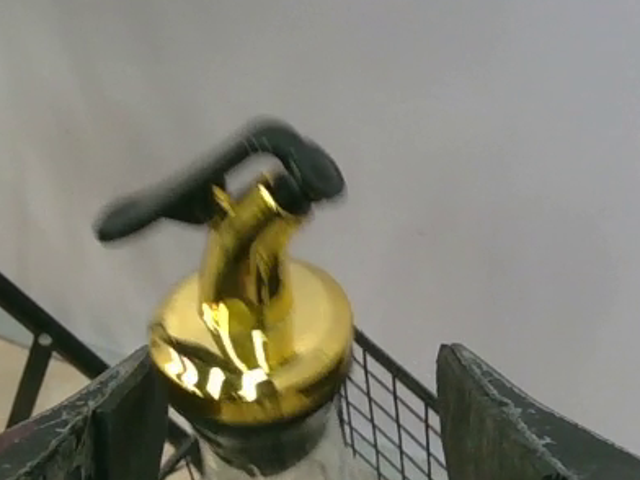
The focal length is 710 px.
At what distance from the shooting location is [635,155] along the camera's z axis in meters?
0.288

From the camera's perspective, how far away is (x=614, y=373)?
0.352 m

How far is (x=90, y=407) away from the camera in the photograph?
10.5 cm

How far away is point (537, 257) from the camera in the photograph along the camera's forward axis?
13.27 inches

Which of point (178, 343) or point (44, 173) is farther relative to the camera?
point (44, 173)

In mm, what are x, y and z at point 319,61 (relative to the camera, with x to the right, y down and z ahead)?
(0, -84, 335)

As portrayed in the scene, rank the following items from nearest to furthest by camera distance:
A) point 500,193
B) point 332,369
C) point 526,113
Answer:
point 332,369, point 526,113, point 500,193

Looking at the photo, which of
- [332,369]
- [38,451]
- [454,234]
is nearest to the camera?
[38,451]

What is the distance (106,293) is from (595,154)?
1.221 feet

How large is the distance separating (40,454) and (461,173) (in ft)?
0.889

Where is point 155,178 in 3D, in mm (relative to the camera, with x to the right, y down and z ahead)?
(-101, -37, 436)

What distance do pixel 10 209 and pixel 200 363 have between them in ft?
1.555

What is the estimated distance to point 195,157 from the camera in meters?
0.410

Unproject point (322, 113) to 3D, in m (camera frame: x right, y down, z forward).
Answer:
(0.001, -0.062, 0.350)

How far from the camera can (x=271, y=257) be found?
103 millimetres

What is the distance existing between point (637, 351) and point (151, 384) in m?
0.283

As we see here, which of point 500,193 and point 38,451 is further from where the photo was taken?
point 500,193

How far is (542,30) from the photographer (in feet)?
0.914

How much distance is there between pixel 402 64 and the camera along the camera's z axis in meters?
0.316

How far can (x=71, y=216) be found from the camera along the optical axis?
0.500 metres

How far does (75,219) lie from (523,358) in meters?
0.318

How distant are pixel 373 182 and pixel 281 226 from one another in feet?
0.870

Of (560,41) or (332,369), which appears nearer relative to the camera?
(332,369)
